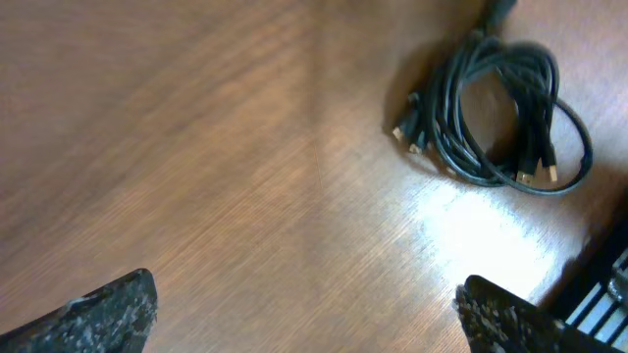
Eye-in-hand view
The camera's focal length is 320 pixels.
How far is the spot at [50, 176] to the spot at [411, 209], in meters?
approx 0.26m
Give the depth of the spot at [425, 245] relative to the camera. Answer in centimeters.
Looks like 27cm.
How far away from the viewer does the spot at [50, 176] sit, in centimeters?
Its depth is about 21cm.
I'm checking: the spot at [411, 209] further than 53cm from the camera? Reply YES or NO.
NO
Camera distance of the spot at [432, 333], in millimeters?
Close to 268mm.
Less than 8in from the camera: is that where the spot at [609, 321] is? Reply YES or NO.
NO
